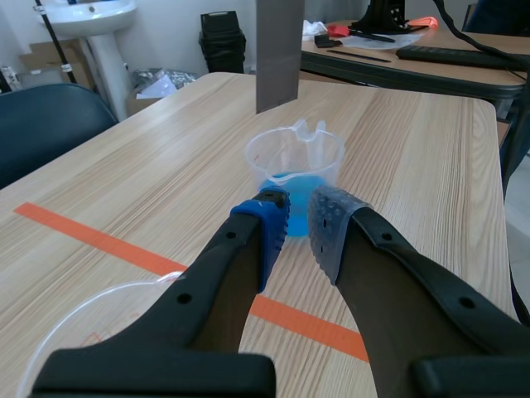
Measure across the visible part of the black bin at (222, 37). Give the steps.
True size ≈ 32.8 cm
Opposite edges: (199, 41), (245, 42)
Size in pixels = √((245 - 199)² + (42 - 41)²) = 46 px
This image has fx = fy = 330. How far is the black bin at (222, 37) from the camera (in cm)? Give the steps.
Depth = focal length × true size / size in pixels = 330 × 32.8 / 46 = 235.3 cm
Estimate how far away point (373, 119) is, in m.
0.54
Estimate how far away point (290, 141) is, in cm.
34.8
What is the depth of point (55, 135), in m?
0.56
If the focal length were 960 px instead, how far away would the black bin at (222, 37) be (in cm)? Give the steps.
Depth = focal length × true size / size in pixels = 960 × 32.8 / 46 = 684.5 cm
